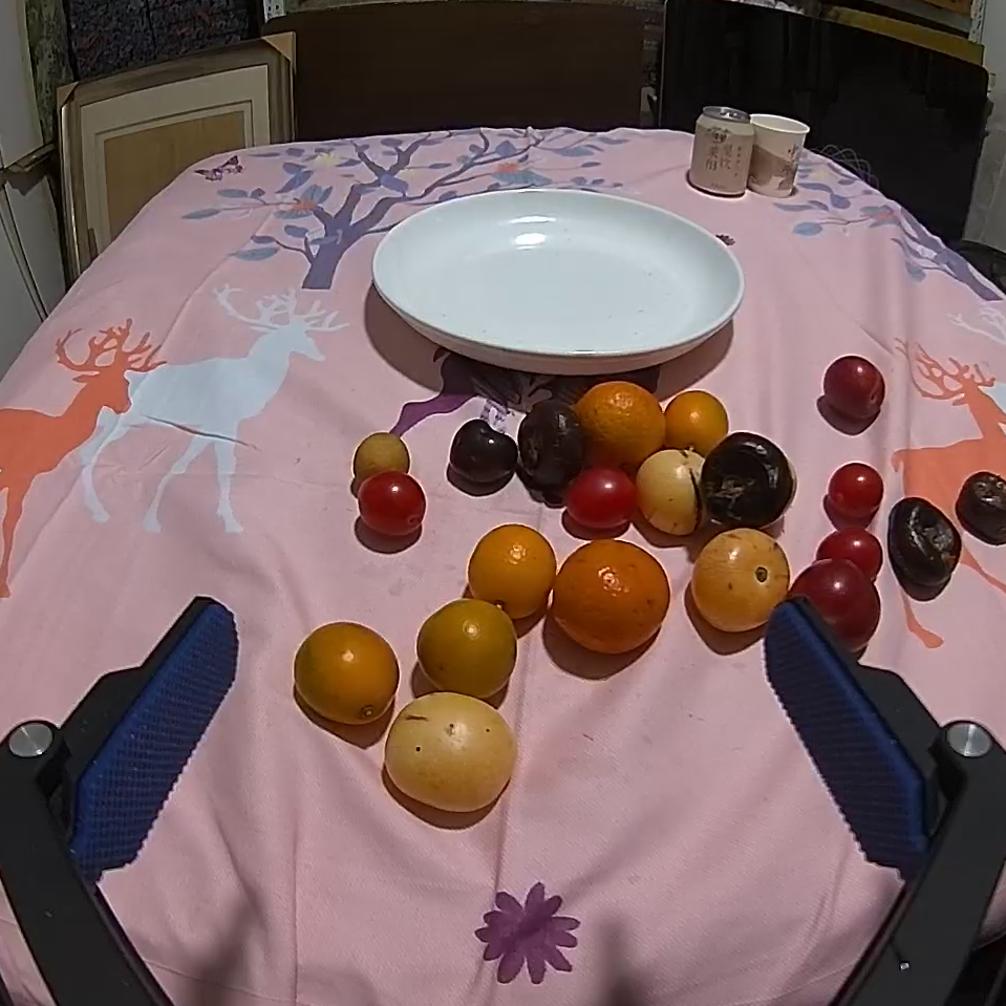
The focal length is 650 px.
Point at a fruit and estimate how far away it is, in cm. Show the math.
Location: (611, 597)
Endpoints: (559, 570), (661, 621)
Size in pixels = sqrt((661 - 559)^2 + (621 - 570)^2) = 114 px
Actual size: about 4.4 cm
Depth = focal length * actual size / size in pixels = 650 * 4.4 / 114 = 25.1 cm
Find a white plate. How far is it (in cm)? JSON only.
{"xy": [540, 280], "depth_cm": 47.0}
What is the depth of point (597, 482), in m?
0.288
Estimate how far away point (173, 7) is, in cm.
123.5
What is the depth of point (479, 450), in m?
0.308
